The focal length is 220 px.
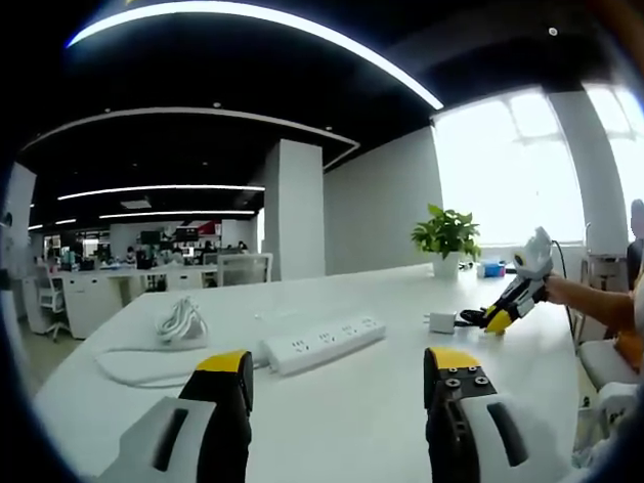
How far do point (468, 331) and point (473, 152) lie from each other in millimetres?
2497

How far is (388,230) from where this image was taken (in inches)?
114.30

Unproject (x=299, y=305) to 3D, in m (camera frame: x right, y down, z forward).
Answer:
(-0.067, 0.185, 0.610)

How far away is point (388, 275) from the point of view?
1.15 m

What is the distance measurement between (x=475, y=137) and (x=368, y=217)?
1952 mm

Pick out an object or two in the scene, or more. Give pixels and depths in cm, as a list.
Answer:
- potted plant (446, 237): 89.5 cm

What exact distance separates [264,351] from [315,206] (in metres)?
2.95

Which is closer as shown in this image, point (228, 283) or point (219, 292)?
point (219, 292)

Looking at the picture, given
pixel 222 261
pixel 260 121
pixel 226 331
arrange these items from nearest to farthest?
pixel 226 331 < pixel 222 261 < pixel 260 121

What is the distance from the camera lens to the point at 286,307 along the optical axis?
589 millimetres

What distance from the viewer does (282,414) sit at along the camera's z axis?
0.513ft

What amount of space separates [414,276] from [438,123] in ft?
7.79

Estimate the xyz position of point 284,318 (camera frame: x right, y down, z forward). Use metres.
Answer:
(-0.091, 0.180, 0.483)

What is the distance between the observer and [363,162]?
3.31 meters

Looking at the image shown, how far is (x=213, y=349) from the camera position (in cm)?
30.0

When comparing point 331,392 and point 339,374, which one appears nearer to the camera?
point 331,392

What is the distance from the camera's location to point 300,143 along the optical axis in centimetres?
311.7

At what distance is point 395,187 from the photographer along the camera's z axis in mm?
2816
